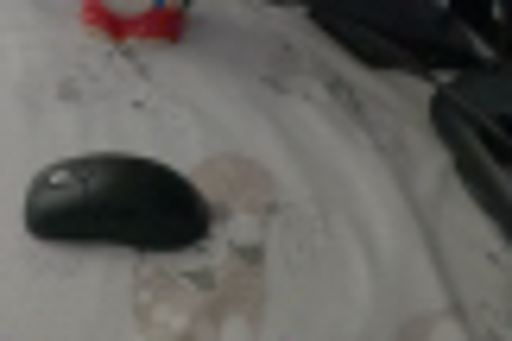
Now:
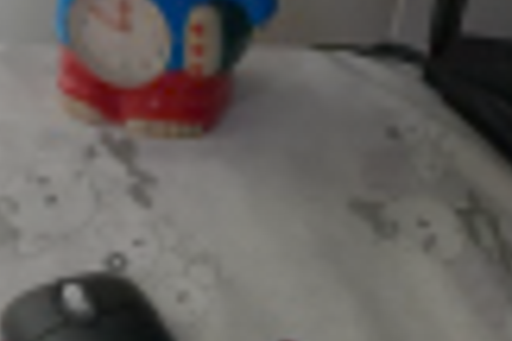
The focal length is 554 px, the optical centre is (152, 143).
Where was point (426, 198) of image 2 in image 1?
[307, 77]
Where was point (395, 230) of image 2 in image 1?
[287, 91]
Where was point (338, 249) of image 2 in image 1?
[255, 98]
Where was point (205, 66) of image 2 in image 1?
[175, 4]
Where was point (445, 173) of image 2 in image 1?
[319, 66]
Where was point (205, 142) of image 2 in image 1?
[174, 48]
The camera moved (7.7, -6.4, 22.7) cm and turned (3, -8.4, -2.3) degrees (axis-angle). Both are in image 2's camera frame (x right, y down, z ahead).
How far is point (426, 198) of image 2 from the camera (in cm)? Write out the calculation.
Same point in image 1: (307, 77)
Lens distortion: too large to triangulate
Depth ≈ 30.3 cm
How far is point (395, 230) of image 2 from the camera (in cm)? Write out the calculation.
Same point in image 1: (287, 91)
Lens distortion: too large to triangulate
Depth ≈ 28.1 cm
